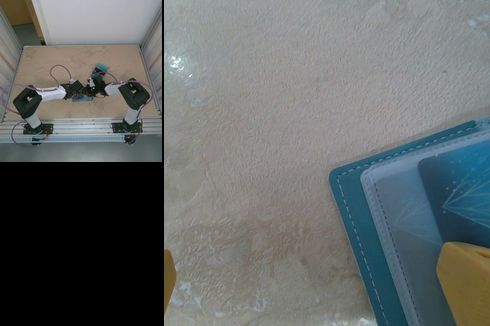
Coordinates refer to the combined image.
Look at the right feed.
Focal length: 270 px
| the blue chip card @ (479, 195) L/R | Right. |
